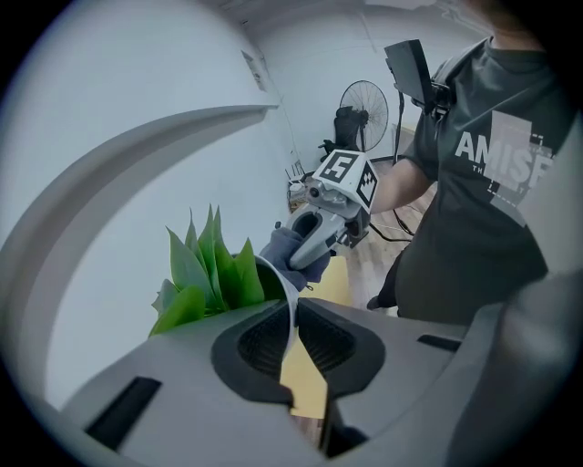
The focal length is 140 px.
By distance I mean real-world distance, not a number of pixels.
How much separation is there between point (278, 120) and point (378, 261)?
2.502m

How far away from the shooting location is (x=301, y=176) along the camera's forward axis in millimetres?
1966

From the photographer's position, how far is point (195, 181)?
0.588 m

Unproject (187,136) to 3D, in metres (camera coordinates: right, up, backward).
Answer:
(-0.553, 0.515, -0.529)

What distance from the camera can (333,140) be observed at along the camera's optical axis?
7.173ft

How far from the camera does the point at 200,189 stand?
61.9 centimetres

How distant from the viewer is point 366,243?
53.44 inches

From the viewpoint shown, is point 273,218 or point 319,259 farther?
point 273,218

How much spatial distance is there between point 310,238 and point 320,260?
0.056 m

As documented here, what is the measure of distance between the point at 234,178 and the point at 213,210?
34.0cm

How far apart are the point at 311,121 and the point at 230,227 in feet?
7.805

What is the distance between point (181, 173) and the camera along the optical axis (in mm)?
514

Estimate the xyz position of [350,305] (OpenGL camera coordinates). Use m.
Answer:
(0.213, -0.261, -0.446)

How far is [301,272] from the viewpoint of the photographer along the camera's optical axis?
20.2cm

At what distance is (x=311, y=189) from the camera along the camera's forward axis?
0.700 ft

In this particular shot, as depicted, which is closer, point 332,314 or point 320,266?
point 332,314

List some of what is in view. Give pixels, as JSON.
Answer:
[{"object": "fan", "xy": [365, 105]}]

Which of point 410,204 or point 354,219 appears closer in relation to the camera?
point 354,219
